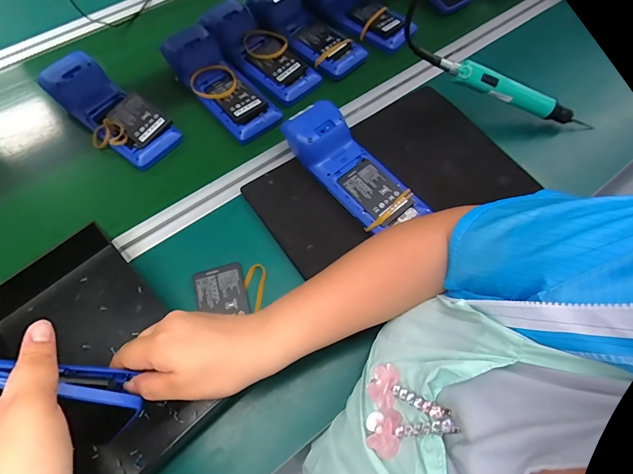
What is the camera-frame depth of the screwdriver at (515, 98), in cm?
54.2
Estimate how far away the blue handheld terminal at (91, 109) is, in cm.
54.2
